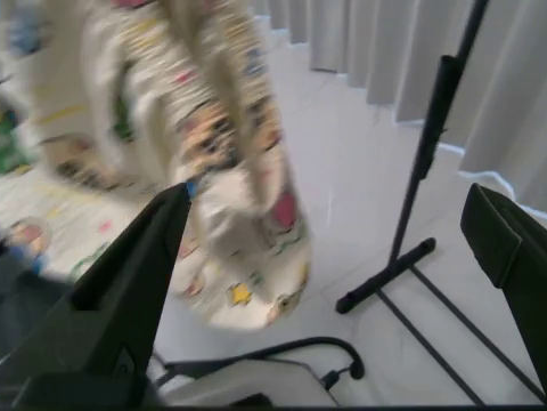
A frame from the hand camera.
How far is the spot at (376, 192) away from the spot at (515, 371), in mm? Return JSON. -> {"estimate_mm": 708}
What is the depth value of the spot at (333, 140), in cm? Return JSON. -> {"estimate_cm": 154.5}
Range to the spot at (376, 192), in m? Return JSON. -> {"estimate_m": 1.360}
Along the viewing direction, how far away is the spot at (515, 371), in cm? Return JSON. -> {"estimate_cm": 92.6}
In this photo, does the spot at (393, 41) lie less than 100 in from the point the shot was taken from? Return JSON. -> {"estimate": true}
